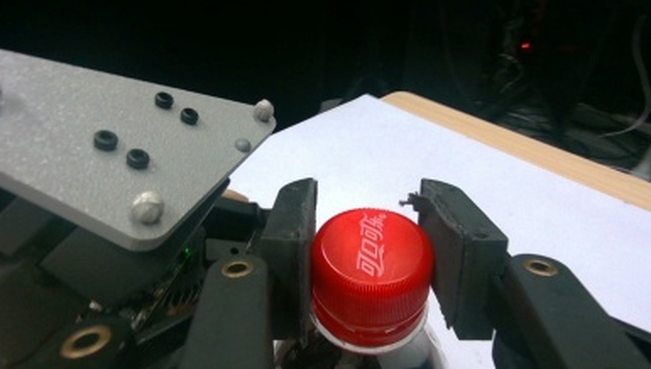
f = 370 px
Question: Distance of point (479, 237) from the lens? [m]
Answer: 0.089 m

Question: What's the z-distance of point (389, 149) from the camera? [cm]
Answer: 49.3 cm

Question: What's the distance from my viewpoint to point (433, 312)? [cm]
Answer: 29.9 cm

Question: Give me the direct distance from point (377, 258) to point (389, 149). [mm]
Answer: 403 mm

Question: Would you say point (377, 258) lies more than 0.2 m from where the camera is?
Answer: no

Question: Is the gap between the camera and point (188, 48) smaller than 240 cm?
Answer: yes

